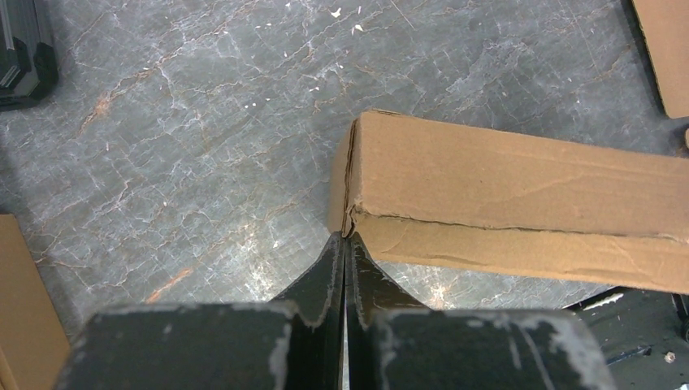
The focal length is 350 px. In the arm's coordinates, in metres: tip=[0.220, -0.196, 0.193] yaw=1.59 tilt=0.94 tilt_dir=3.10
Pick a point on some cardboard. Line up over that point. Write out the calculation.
Cardboard: at (460, 197)
Where the gripper would land: (330, 226)
Offset right in the image: about 0.050 m
Offset up in the image: about 0.019 m
Image right, in the arm's axes = (cos(yaw), sin(yaw)) = (cos(1.59), sin(1.59)) = (-0.019, 1.000)
Image up, in the arm's axes = (-sin(yaw), cos(yaw)) = (-1.000, -0.019)
Move = offset right * image right + offset up * image up = 0.050 * (-0.019, 1.000) + 0.019 * (-1.000, -0.019) = (-0.020, 0.050) m
Target = tip + move = (0.220, -0.196) + (-0.020, 0.050) = (0.200, -0.146) m
Length of the move = sqrt((-0.020)^2 + 0.050^2) = 0.054 m
Lined up before the move (within 0.02 m)? 0.054 >= 0.02, so no
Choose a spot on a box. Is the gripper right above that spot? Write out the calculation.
Box: at (666, 46)
Where the gripper would land: (330, 226)
Offset right in the image: about 0.344 m
Offset up in the image: about 0.181 m
Image right, in the arm's axes = (cos(yaw), sin(yaw)) = (cos(1.59), sin(1.59)) = (-0.019, 1.000)
Image up, in the arm's axes = (-sin(yaw), cos(yaw)) = (-1.000, -0.019)
Move = offset right * image right + offset up * image up = 0.344 * (-0.019, 1.000) + 0.181 * (-1.000, -0.019) = (-0.188, 0.341) m
Target = tip + move = (0.220, -0.196) + (-0.188, 0.341) = (0.032, 0.145) m
Length of the move = sqrt((-0.188)^2 + 0.341^2) = 0.389 m
Lined up (within 0.02 m)? 0.389 >= 0.02, so no
